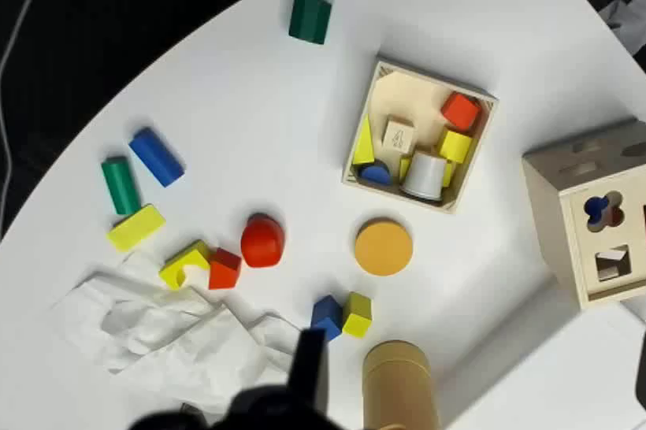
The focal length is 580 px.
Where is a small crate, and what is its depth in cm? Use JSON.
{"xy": [614, 182], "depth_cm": 56.5}
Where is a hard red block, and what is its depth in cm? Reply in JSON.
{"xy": [226, 262], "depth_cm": 70.3}
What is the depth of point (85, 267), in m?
0.73
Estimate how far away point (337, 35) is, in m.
0.62
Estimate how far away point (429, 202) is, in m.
0.65
